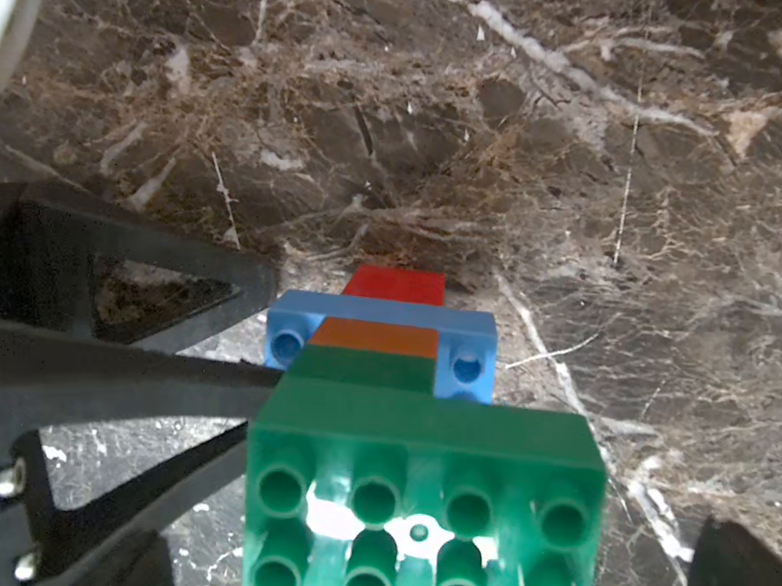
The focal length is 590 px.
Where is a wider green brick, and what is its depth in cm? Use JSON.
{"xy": [416, 504], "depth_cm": 10.5}
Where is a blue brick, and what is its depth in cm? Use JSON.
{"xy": [464, 328], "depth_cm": 16.7}
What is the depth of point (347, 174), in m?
0.21
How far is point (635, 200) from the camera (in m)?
0.21
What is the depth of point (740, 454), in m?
0.22
